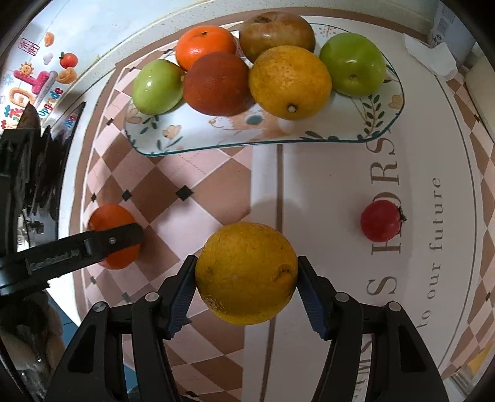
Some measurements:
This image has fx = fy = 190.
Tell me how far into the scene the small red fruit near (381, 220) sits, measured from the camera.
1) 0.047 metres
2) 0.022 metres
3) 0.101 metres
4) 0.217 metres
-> 3
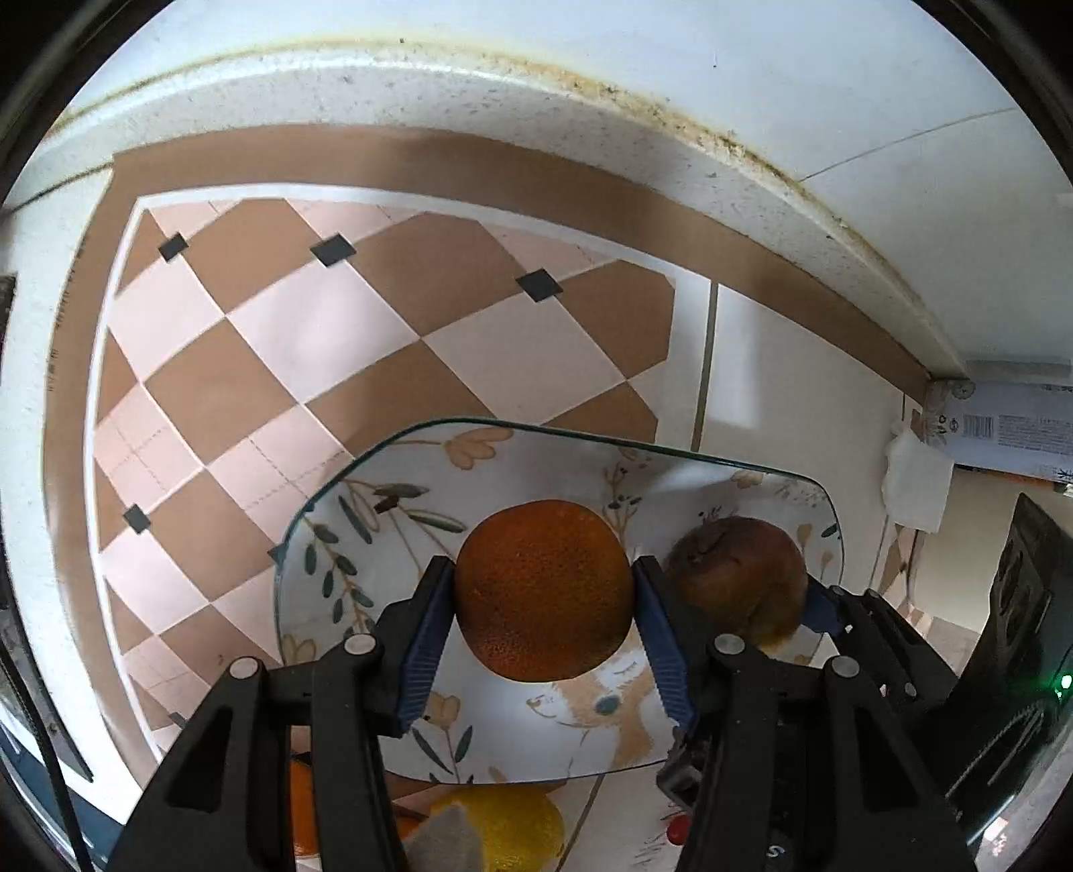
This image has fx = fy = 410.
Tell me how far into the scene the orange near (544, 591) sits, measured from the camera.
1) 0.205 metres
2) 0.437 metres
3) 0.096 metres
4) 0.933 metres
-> 3
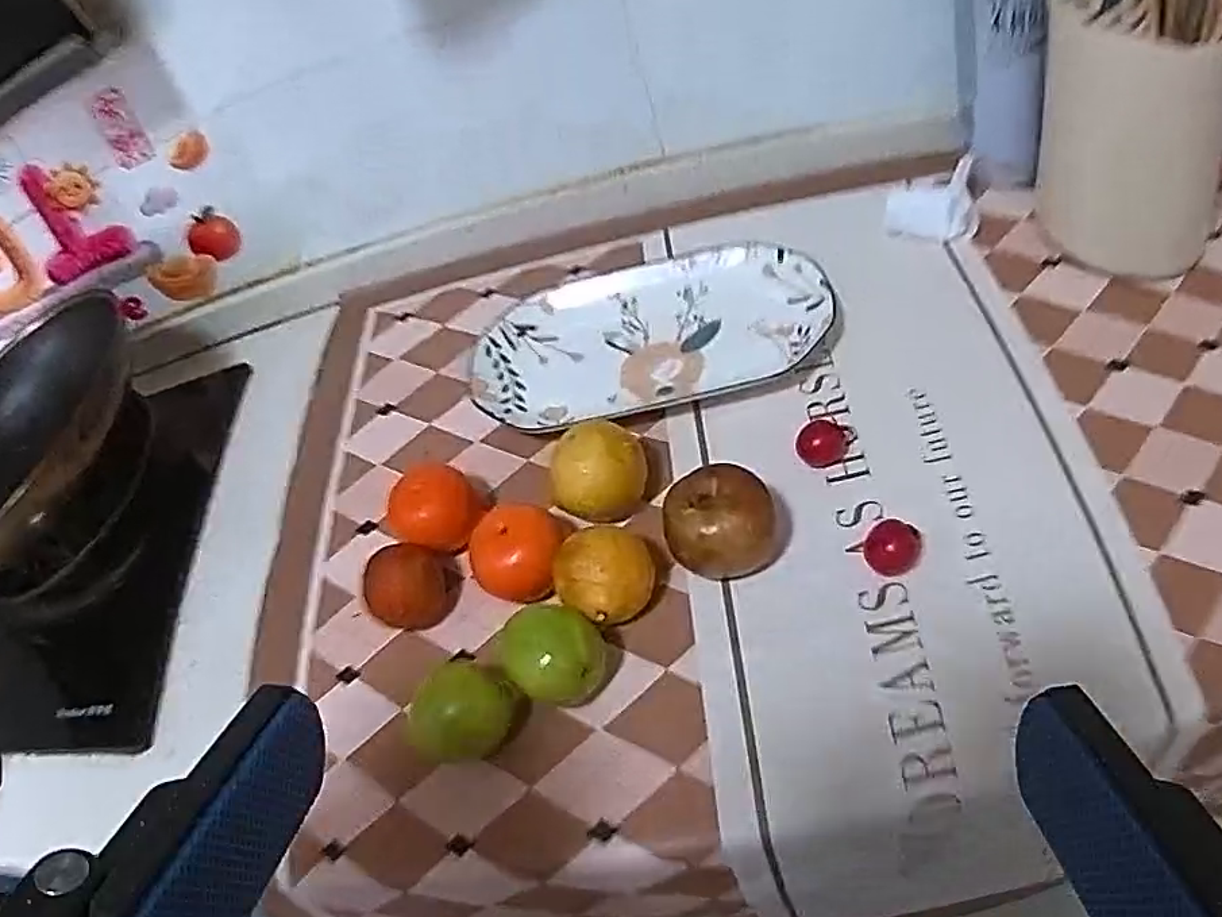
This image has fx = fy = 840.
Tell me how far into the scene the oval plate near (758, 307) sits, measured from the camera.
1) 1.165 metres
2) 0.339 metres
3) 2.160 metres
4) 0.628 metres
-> 4
